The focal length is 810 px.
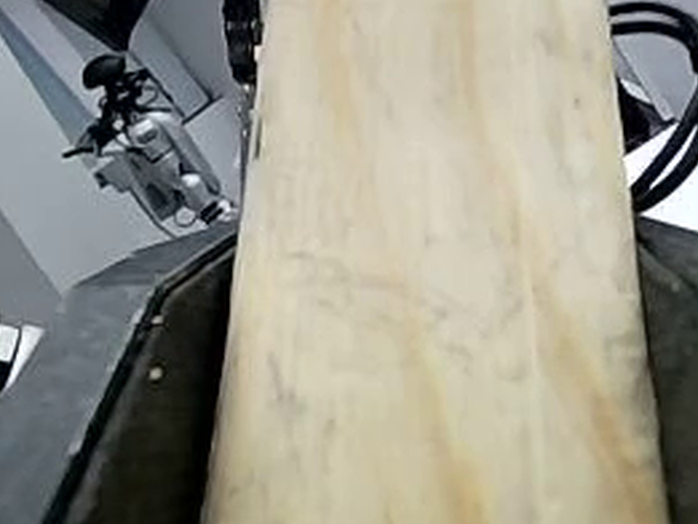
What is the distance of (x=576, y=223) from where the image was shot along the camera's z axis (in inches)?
3.09

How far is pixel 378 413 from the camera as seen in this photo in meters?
0.073

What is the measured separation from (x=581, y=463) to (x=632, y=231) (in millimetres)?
23

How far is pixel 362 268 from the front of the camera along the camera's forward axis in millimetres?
78

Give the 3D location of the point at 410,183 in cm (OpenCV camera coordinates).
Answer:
(0.6, -0.8, 8.1)

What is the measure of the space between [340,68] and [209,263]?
0.083 feet

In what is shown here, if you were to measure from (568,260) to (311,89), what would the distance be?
0.033 metres

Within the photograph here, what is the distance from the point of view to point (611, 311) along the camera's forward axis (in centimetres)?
7.5

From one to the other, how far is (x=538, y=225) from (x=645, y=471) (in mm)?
24

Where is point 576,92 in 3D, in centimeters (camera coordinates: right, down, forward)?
(2.4, -1.8, 8.4)

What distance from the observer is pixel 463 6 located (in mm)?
88

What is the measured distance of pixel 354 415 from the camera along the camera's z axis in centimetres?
7.3

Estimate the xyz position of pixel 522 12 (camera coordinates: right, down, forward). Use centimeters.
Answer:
(1.9, -2.8, 8.8)

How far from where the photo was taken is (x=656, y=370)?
0.237 ft

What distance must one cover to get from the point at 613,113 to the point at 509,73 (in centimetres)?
1.2

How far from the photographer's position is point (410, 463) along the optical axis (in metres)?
0.071

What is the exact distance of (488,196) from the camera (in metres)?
0.080

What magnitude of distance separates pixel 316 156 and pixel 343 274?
13mm
